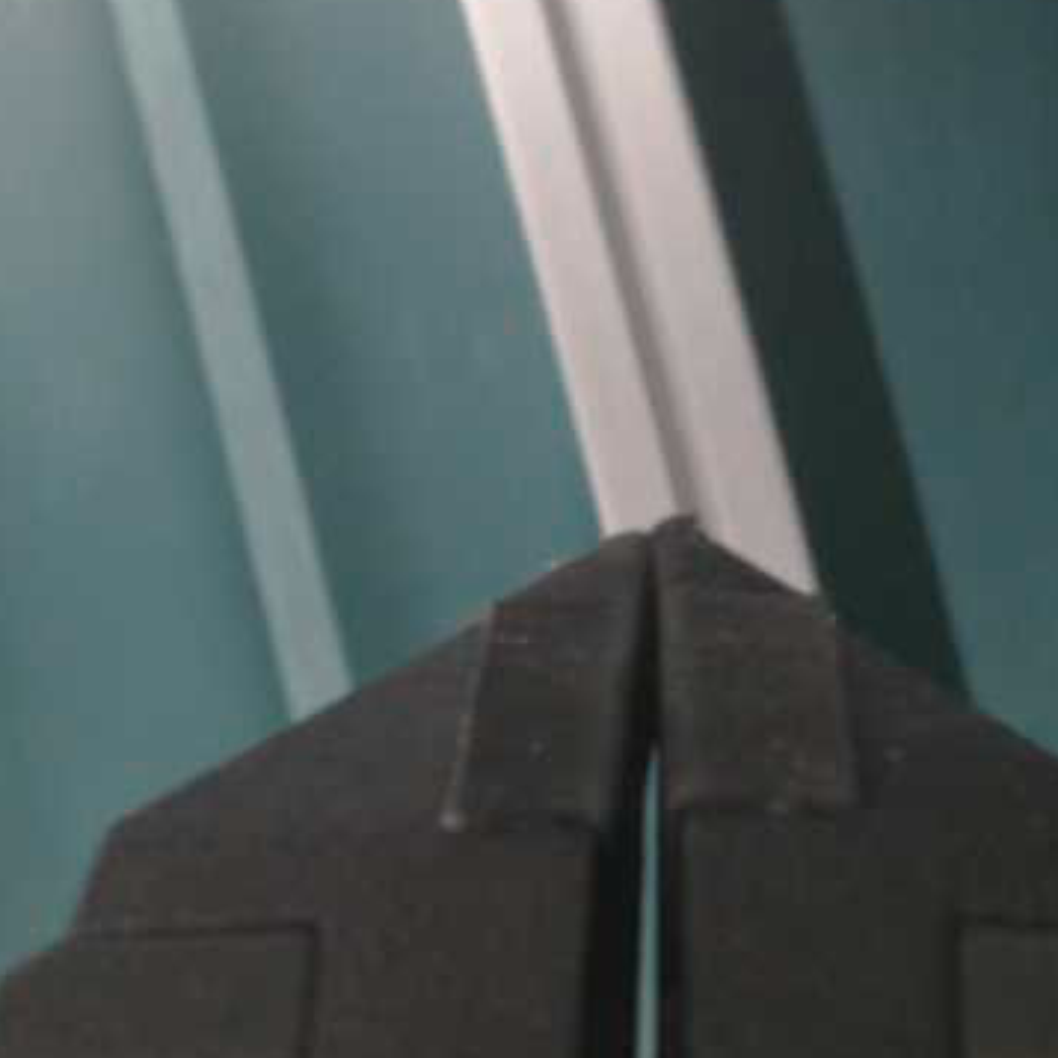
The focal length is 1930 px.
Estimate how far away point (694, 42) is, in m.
0.36
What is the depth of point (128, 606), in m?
0.36
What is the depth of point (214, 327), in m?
0.36
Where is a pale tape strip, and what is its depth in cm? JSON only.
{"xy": [197, 256], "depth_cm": 36.4}
